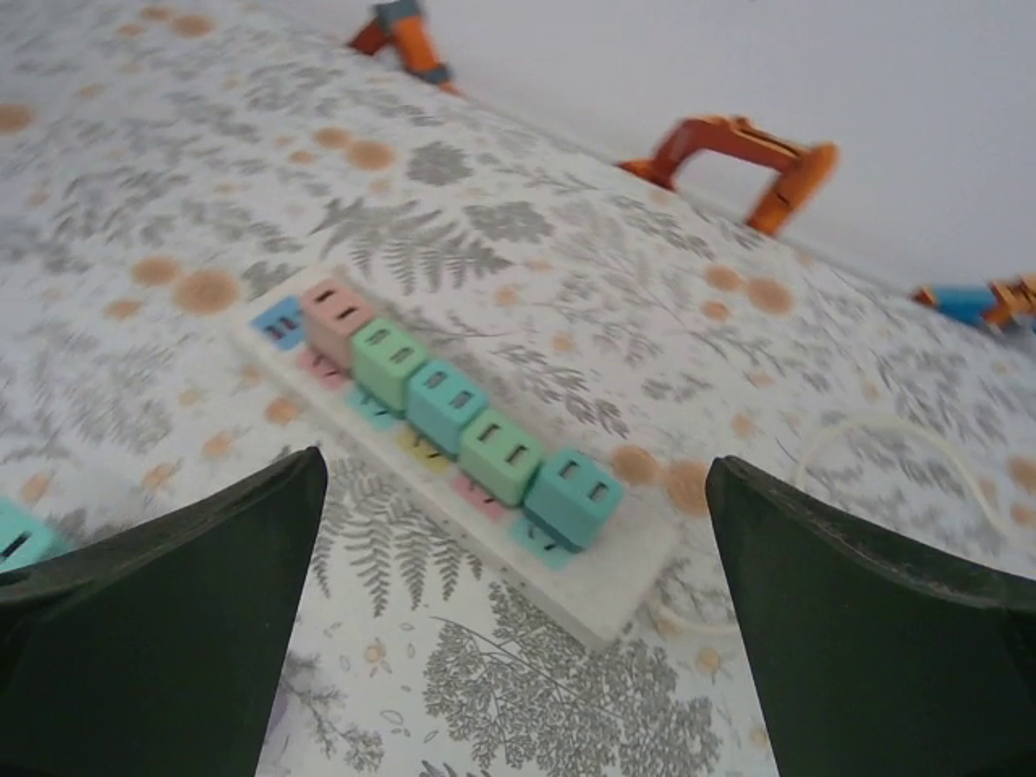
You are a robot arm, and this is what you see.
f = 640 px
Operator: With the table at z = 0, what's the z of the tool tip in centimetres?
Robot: 22.4 centimetres.
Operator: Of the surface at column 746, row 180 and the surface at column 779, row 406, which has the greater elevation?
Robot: The surface at column 746, row 180.
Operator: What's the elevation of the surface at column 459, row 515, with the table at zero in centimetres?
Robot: 2.9 centimetres.
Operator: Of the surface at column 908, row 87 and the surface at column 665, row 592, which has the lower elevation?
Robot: The surface at column 665, row 592.
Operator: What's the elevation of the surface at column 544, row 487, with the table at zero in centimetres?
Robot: 7.1 centimetres.
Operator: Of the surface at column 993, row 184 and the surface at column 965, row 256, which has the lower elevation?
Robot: The surface at column 965, row 256.
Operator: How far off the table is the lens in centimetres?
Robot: 35.7 centimetres.
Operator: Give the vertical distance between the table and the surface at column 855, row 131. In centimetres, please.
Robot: 9.8 centimetres.
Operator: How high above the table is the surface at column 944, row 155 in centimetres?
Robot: 10.6 centimetres.
